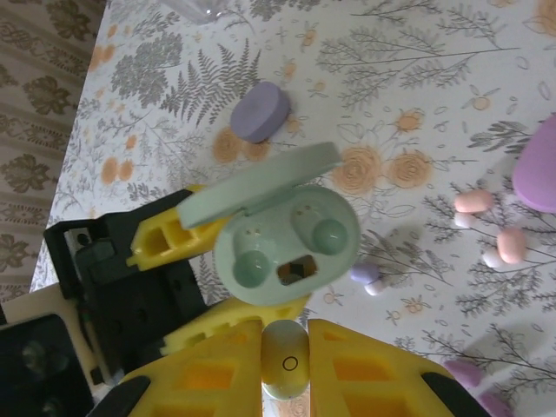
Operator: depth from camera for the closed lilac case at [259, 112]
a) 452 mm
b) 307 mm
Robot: b)
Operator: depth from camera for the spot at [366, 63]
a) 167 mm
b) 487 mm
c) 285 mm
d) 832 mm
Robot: c)
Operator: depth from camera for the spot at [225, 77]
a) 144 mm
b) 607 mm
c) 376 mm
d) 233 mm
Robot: c)
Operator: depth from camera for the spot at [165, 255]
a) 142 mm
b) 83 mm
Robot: a)
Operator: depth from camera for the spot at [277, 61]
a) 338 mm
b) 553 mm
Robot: a)
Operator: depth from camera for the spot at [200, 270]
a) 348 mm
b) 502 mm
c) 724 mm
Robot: a)
